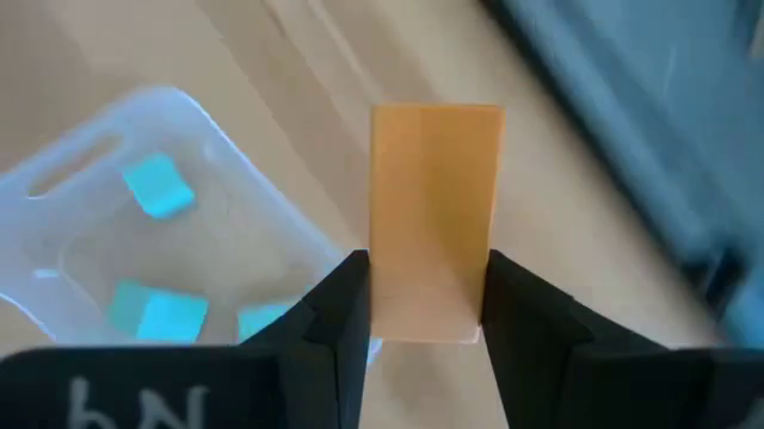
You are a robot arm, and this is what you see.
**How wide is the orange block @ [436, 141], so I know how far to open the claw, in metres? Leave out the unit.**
0.029

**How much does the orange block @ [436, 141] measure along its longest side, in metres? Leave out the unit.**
0.060

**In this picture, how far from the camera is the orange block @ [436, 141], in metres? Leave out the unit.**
0.089

